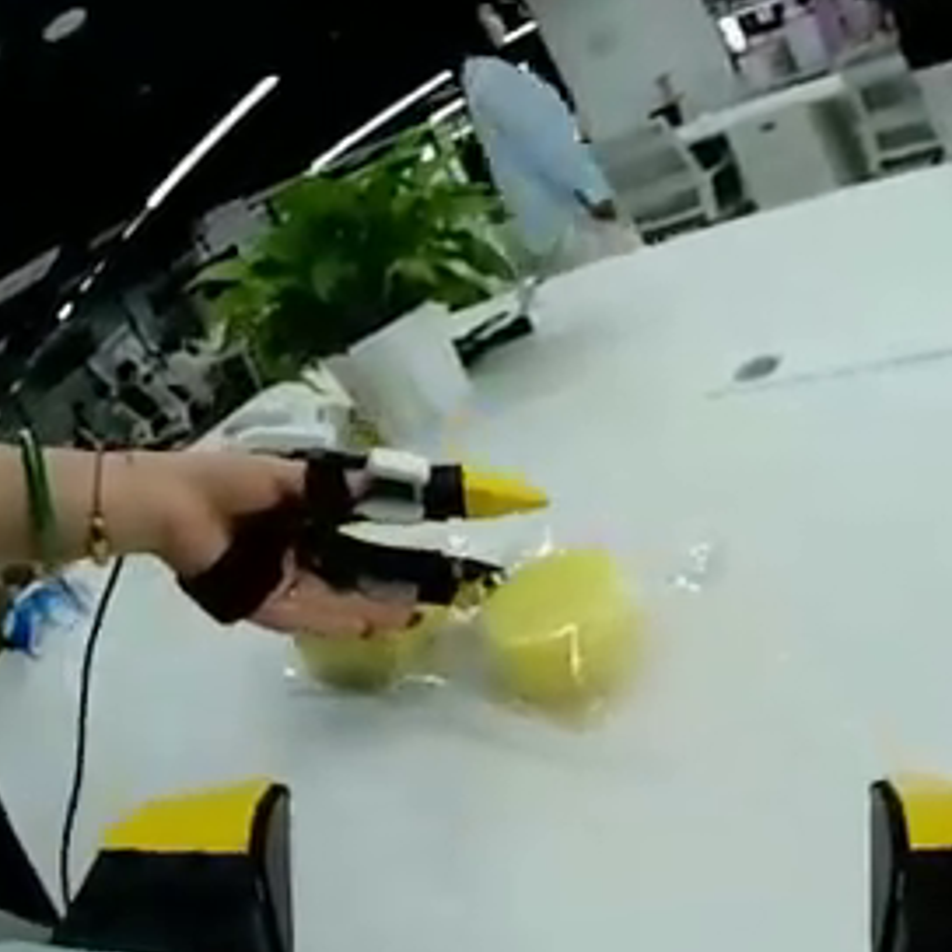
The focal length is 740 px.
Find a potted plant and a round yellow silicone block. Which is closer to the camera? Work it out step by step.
Potted plant: at (376, 250), depth ≈ 76.6 cm
Round yellow silicone block: at (561, 621), depth ≈ 33.7 cm
Depths: 33.7 < 76.6
Closer to the camera: round yellow silicone block
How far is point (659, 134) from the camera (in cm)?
320.8
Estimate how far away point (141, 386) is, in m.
5.019
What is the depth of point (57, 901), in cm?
34.1
